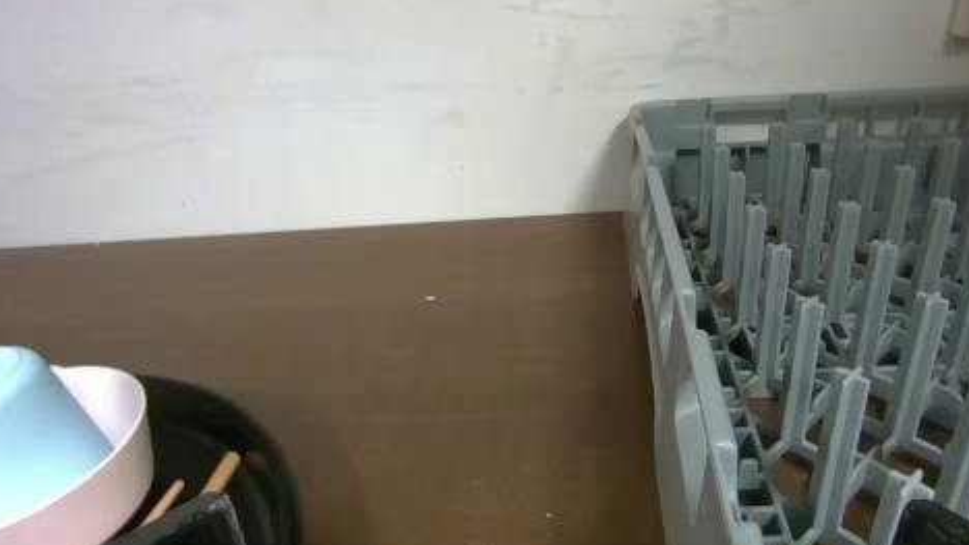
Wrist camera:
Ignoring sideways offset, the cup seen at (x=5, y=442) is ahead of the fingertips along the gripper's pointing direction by 0.16 m.
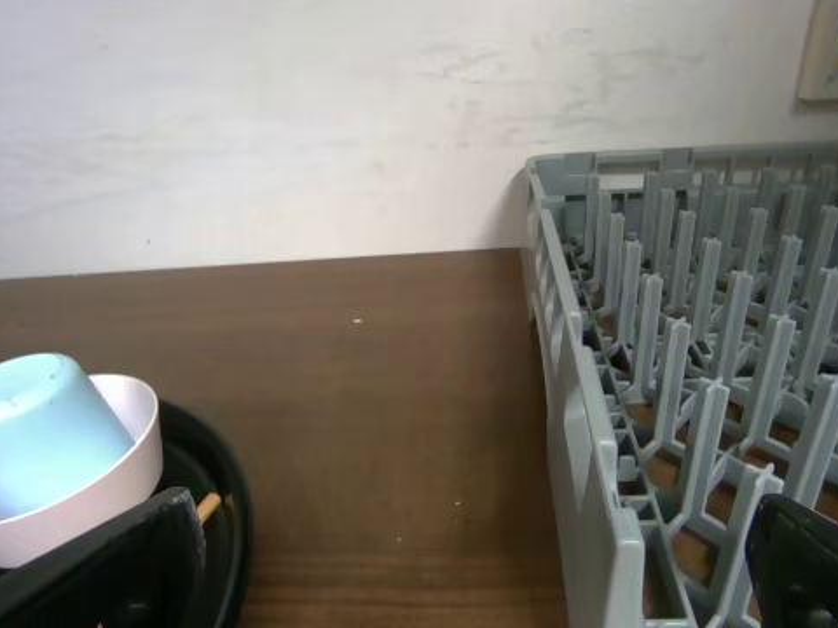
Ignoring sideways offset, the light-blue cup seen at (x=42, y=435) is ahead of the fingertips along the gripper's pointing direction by 0.17 m.
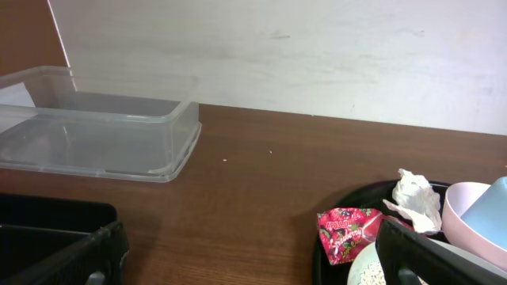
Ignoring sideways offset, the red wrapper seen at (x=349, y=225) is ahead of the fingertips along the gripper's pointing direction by 0.16 m.
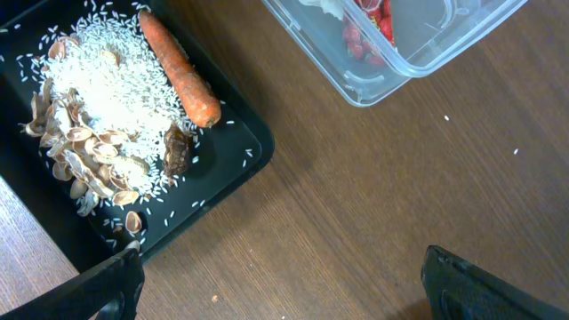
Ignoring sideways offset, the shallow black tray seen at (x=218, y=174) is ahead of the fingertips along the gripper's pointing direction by 0.17 m.
